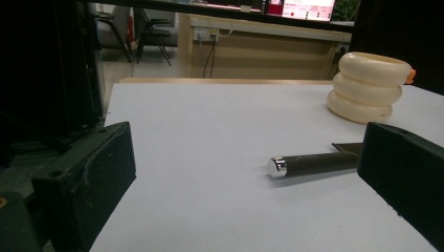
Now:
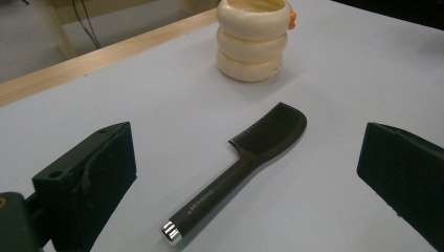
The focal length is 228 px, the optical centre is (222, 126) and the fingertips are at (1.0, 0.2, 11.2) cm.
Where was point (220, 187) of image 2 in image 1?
[323, 158]
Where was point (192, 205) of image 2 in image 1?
[299, 156]
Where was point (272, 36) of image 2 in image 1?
[388, 83]
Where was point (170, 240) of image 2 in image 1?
[277, 170]
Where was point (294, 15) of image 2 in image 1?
[413, 72]
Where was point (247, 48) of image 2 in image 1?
[362, 89]
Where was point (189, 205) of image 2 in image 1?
[296, 156]
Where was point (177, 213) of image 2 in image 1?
[287, 156]
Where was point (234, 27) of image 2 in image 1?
[354, 69]
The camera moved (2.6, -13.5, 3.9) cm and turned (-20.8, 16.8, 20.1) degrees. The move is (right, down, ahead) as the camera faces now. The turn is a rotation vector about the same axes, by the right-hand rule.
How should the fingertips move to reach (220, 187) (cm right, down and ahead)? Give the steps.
Match in image 1: (323, 158)
Lens distortion: small
Corrected for the turn = (323, 158) rotated by (20.8, -16.8, -20.1) degrees = (243, 52)
Parallax in y = 52 - 187 = -135 px
Pixels from centre = 52 - 126 = -74 px
Depth = (focal length * move down - pixels from centre * move ahead) / parallax = (228 * (-13.5) - (-74) * 3.9) / (-135) = (-3078 - (-288.6)) / (-135) = -2789.4 / (-135) = 20.7 cm
Right of the camera = (x - centre x) * depth / focal length = (220 - 222) * 20.7 / 228 = -0.2 cm
Down from the camera = (y - centre y) * depth / focal length = (187 - 126) * 20.7 / 228 = 5.5 cm
From the fingertips = (right, down, depth) - fingertips = (-0.2, 5.5, 20.7) - (1.0, 0.2, 11.2) = (-1.2, 5.3, 9.5) cm
Would closing now pinch that exact spot? no
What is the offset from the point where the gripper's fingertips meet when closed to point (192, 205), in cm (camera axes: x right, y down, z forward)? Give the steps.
Match in image 1: (299, 156)
Lens distortion: small
Corrected for the turn = (299, 156) rotated by (20.8, -16.8, -20.1) degrees = (222, 57)
Parallax in y = 57 - 205 = -148 px
Pixels from centre = 57 - 126 = -69 px
Depth = (focal length * move down - pixels from centre * move ahead) / parallax = (228 * (-13.5) - (-69) * 3.9) / (-148) = (-3078 - (-269.1)) / (-148) = -2808.9 / (-148) = 19.0 cm
Right of the camera = (x - centre x) * depth / focal length = (192 - 222) * 19.0 / 228 = -2.5 cm
Down from the camera = (y - centre y) * depth / focal length = (205 - 126) * 19.0 / 228 = 6.6 cm
From the fingertips = (right, down, depth) - fingertips = (-2.5, 6.6, 19.0) - (1.0, 0.2, 11.2) = (-3.5, 6.4, 7.8) cm
Would closing now pinch that exact spot? no
